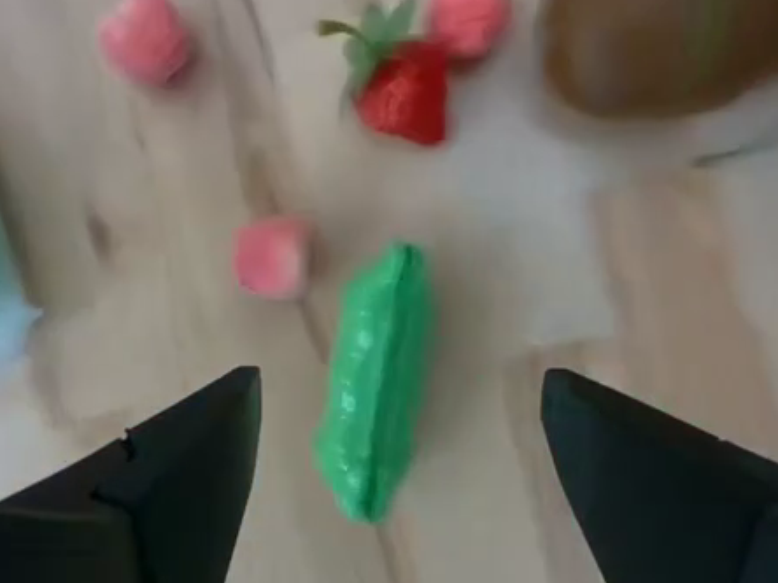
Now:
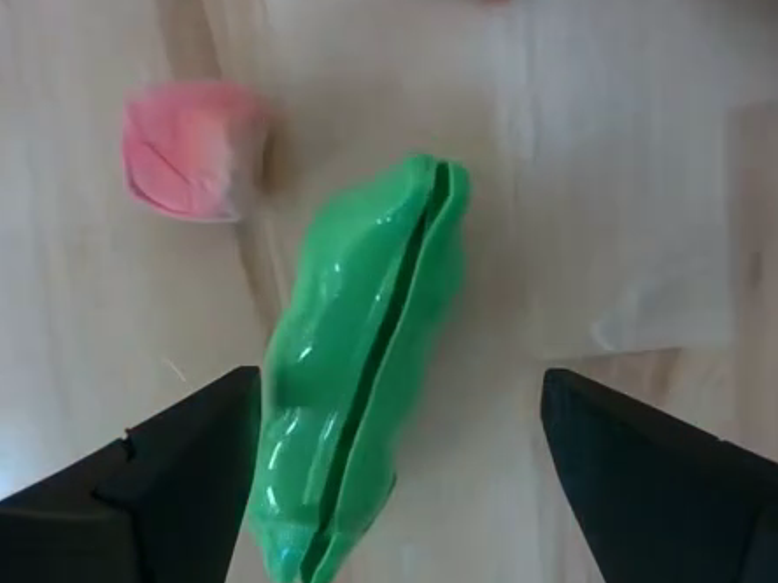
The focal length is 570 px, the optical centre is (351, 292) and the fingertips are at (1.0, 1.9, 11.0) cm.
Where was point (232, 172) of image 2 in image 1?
[297, 268]
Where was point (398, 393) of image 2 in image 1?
[412, 382]
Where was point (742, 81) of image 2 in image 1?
[584, 181]
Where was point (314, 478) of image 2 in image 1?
[366, 440]
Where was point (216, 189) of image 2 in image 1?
[289, 279]
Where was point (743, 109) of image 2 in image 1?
[590, 198]
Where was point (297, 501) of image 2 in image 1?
[357, 455]
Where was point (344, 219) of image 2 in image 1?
[364, 285]
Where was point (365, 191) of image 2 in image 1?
[371, 269]
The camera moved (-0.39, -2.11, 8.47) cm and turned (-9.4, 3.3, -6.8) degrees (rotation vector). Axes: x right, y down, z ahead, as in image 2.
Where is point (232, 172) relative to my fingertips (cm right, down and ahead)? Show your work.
In image 1: (297, 268)
Lens distortion: small
Corrected for the turn = (297, 268) rotated by (9.4, -3.3, 6.8) degrees = (271, 164)
Parallax in x = 271 − 232 = 39 px
Pixels from centre = 271 − 351 = -80 px
Depth = (focal length × move right − pixels from centre × move ahead) / parallax = (570 × (-0.39) − (-80) × 8.47) / 39 = (-222.3 − (-677.6)) / 39 = 455.3 / 39 = 11.7 cm
Right of the camera = (x − centre x) × depth / focal length = (232 − 351) × 11.7 / 570 = -2.4 cm
Down from the camera = (y − centre y) × depth / focal length = (172 − 292) × 11.7 / 570 = -2.5 cm
Offset = (right, down, depth) − fingertips = (-2.4, -2.5, 11.7) − (1.0, 1.9, 11.0) = (-3.4, -4.4, 0.7) cm
Between the fingers? no
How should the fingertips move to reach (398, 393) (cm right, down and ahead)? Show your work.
In image 1: (412, 382)
Lens distortion: small
Corrected for the turn = (412, 382) rotated by (9.4, -3.3, 6.8) degrees = (373, 292)
Parallax in y = 292 − 393 = -101 px
Pixels from centre = 292 − 292 = 0 px
Depth = (focal length × move down − pixels from centre × move ahead) / parallax = (570 × (-2.11) − 0 × 8.47) / (-101) = (-1202.7 − 0) / (-101) = -1202.7 / (-101) = 11.9 cm
Right of the camera = (x − centre x) × depth / focal length = (398 − 351) × 11.9 / 570 = 1.0 cm
Down from the camera = (y − centre y) × depth / focal length = (393 − 292) × 11.9 / 570 = 2.1 cm
Offset = (right, down, depth) − fingertips = (1.0, 2.1, 11.9) − (1.0, 1.9, 11.0) = (0.0, 0.2, 0.9) cm
Between the fingers? maybe
